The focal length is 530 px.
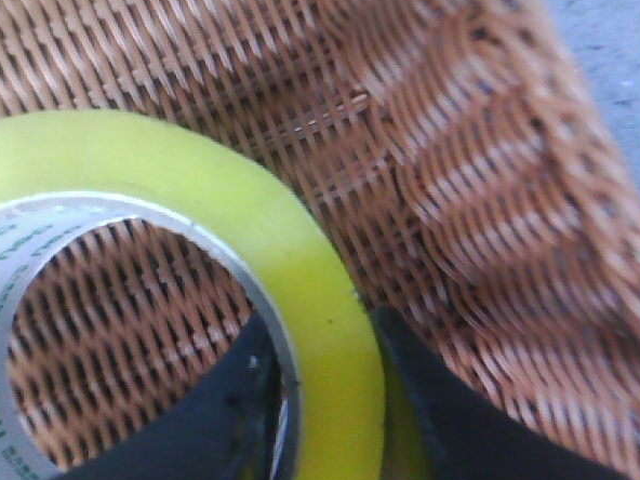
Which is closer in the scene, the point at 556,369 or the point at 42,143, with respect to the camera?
the point at 42,143

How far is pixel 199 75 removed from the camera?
0.172 m

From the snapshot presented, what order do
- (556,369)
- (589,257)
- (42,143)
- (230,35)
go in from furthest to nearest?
(230,35) > (556,369) > (589,257) > (42,143)

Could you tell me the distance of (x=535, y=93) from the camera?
0.123m

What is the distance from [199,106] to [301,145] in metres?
0.035

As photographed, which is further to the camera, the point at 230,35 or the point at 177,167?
the point at 230,35

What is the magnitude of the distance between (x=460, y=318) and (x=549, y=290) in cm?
3.7

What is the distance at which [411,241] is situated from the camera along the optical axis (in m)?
0.171

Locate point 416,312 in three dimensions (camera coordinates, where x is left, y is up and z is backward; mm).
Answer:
(-31, -23, -171)

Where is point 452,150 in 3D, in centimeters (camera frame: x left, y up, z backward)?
(-3.7, 2.5, -15.0)

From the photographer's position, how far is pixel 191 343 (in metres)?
0.174

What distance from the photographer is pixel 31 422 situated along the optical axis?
173 mm

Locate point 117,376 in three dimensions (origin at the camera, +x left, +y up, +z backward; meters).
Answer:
(0.065, -0.044, -0.174)

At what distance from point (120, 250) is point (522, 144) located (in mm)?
125

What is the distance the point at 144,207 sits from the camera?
0.091 metres

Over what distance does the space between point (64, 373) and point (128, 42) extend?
0.109m

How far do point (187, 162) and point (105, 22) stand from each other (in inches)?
4.27

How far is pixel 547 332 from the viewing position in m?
0.147

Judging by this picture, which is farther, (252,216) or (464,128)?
(464,128)

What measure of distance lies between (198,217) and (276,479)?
0.047 meters

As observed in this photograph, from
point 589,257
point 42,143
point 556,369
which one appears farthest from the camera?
point 556,369

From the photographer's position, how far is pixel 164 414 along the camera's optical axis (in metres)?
0.072

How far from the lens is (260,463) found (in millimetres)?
72
